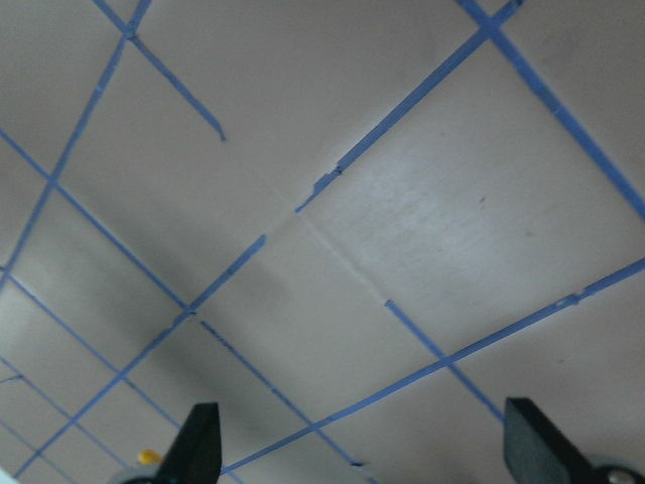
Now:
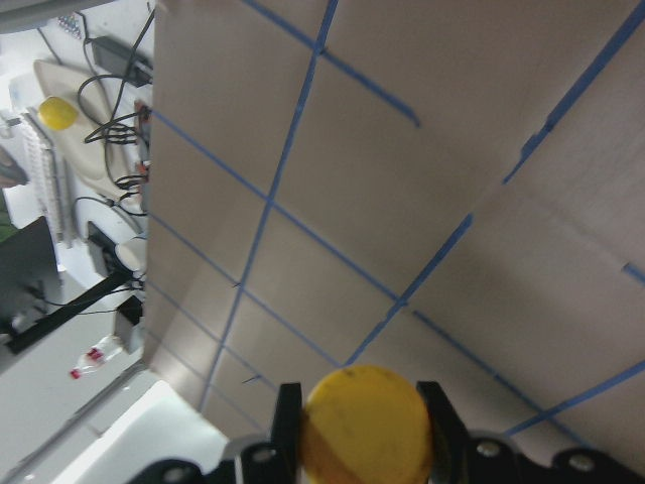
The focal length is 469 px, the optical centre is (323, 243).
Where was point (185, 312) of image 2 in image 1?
out of view
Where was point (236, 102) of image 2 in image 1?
[23, 63]
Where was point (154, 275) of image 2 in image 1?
out of view
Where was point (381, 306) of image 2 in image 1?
[168, 312]
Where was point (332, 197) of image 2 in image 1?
[126, 192]
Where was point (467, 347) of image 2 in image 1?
[247, 360]
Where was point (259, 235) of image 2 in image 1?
[36, 218]
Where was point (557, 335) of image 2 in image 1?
[327, 356]
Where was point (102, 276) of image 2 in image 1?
out of view
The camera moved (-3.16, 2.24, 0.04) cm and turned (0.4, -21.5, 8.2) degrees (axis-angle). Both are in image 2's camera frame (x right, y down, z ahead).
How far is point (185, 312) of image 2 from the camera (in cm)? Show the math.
Same point in image 1: out of view, so can't triangulate
Depth ≈ 103.3 cm
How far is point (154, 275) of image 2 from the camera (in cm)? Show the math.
Same point in image 1: out of view, so can't triangulate
Depth ≈ 100.8 cm
